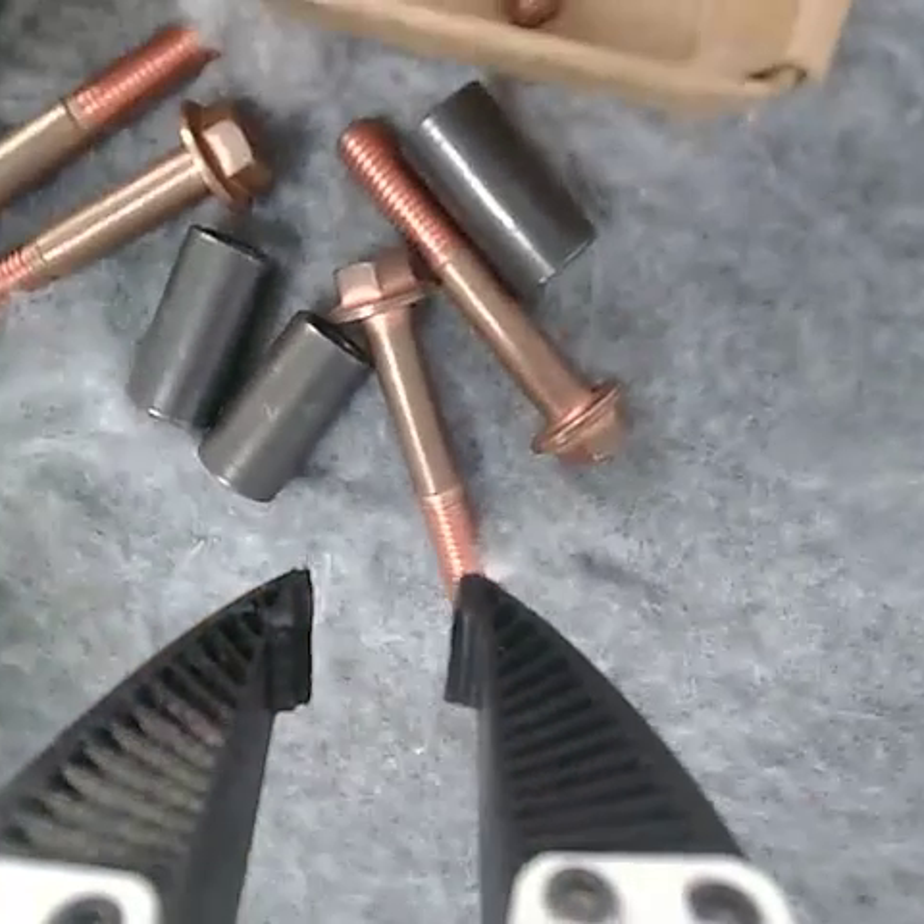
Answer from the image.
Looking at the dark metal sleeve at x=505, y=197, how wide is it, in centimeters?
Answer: 1.8
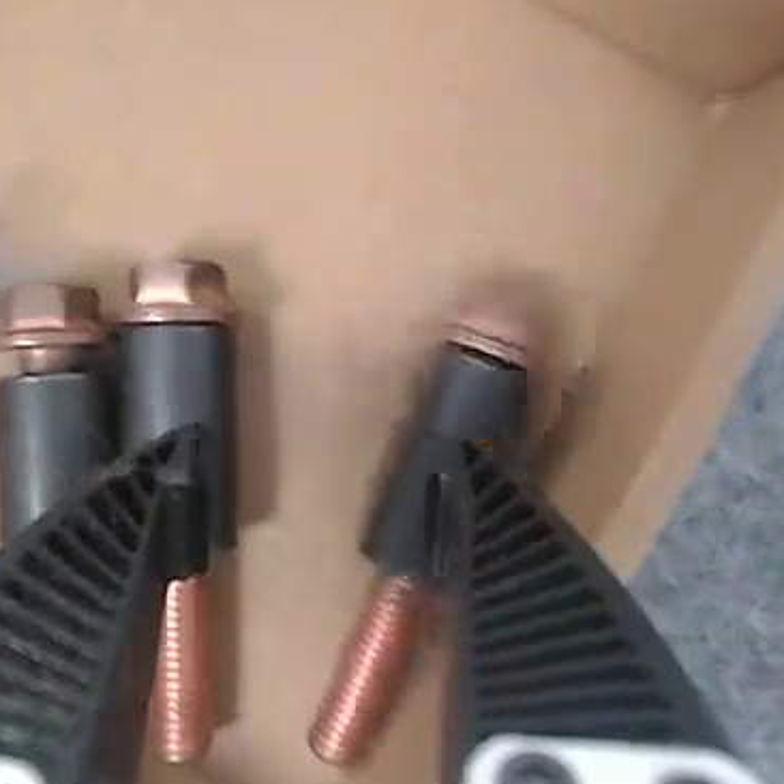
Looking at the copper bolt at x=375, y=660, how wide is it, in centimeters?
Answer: 1.0
